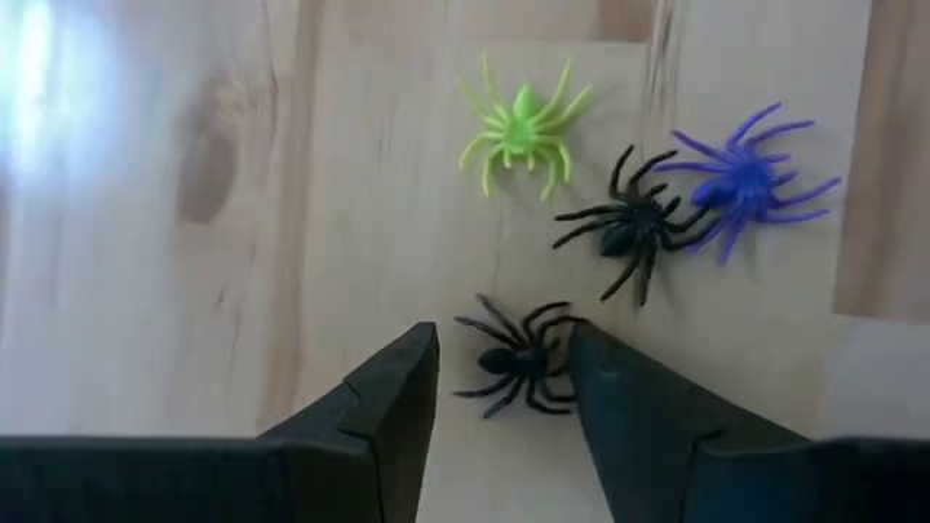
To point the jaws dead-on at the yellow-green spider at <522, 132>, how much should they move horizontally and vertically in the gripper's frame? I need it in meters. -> 0.003 right, 0.047 up
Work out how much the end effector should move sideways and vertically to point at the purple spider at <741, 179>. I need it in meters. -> 0.049 right, 0.038 up
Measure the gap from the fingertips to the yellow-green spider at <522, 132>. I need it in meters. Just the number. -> 0.050
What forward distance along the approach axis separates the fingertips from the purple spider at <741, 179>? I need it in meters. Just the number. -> 0.005
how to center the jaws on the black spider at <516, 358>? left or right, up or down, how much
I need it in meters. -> 0.001 right, 0.003 down
